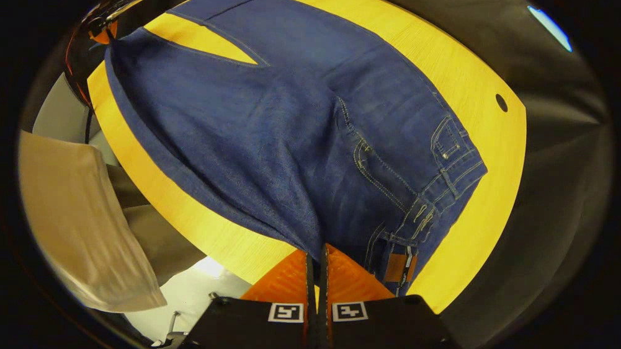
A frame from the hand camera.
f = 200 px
1. How far from the camera would you say the yellow wooden tabletop at 470,80 is?
(A) 57.3cm
(B) 29.5cm
(B) 29.5cm
2. what is distance between pixel 380,128 and pixel 363,100
(A) 8.3cm
(B) 5.2cm
(B) 5.2cm
3. The belt-looped waistband at 451,167 is less than 9cm from camera, true?
(A) No
(B) Yes
(A) No
4. At what distance from the camera does pixel 344,26 appear?
(A) 25.1cm
(B) 14.6cm
(C) 8.5cm
(D) 43.0cm
(A) 25.1cm
5. Please report the distance between the lens and pixel 363,100.
(A) 47.4cm
(B) 24.9cm
(B) 24.9cm
6. At what distance from the camera does pixel 322,74 appear?
(A) 94.6cm
(B) 49.1cm
(C) 25.5cm
(C) 25.5cm
